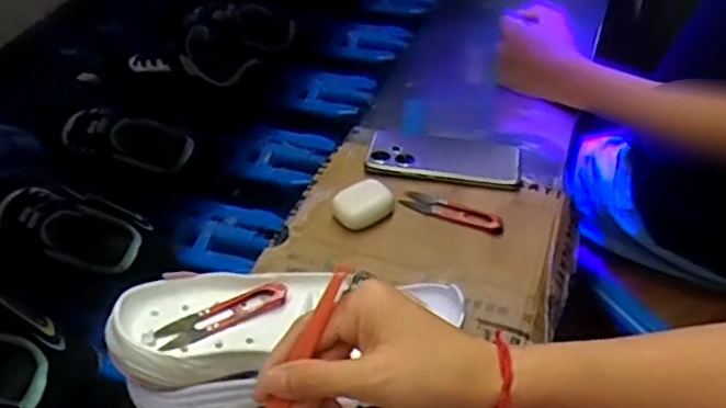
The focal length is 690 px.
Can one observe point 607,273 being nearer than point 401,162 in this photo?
No

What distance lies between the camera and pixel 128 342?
0.464 m

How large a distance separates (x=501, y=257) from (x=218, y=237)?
28.5cm

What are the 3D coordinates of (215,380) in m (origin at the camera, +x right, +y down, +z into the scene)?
(-0.102, 0.122, 0.478)

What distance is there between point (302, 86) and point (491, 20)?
27.6 centimetres

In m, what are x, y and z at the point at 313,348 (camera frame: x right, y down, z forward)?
(-0.027, 0.077, 0.367)

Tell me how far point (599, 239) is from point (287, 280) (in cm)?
53.7

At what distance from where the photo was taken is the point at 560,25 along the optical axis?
814 millimetres

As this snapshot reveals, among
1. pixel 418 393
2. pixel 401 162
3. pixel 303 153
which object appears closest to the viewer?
pixel 418 393

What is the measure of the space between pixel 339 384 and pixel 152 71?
2.103 ft

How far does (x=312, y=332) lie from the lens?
1.210 feet

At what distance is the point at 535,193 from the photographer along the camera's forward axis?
69.7 cm

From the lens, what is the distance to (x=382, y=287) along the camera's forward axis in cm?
36.6

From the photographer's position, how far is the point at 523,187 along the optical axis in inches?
27.53

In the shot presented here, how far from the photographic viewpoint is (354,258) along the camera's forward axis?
0.640 m

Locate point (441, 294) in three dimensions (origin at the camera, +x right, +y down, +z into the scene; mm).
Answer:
(62, 71, 545)

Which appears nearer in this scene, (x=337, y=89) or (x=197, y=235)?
(x=197, y=235)

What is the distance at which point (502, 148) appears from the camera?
747mm

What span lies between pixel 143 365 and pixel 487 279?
11.83 inches

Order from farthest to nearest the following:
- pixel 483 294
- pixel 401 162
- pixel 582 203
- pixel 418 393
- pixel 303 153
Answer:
pixel 582 203
pixel 303 153
pixel 401 162
pixel 483 294
pixel 418 393

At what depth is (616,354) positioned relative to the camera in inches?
14.36

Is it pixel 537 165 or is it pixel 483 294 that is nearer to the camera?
pixel 483 294

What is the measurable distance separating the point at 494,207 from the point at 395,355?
1.171ft
